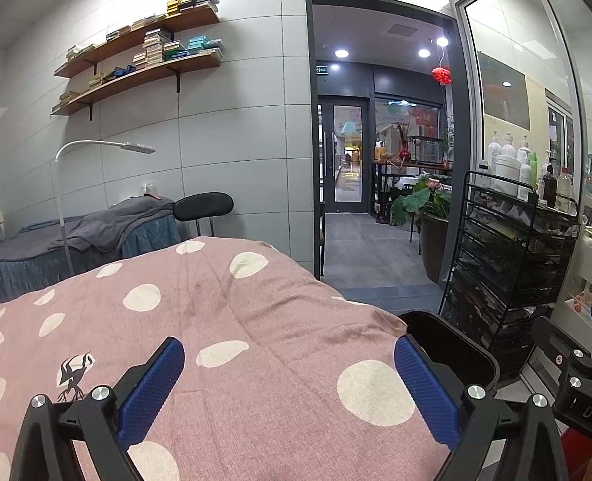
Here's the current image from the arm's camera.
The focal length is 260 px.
**Question:** Need depth of the spot at (344, 253) from the camera.
**Answer:** 285 cm

**Question:** Need depth of the spot at (167, 111) from the camera.
**Answer:** 124 cm

**Question:** Need depth of the spot at (388, 214) from the camera.
**Answer:** 407 cm

**Question:** Need depth of the spot at (423, 80) from the camera.
**Answer:** 371 cm

**Question:** Need depth of the spot at (405, 79) from the camera.
**Answer:** 373 cm

**Question:** Need depth of the spot at (381, 478) from the camera.
**Answer:** 11 cm

**Question:** Need depth of the spot at (154, 447) from the camera.
**Answer:** 13 cm

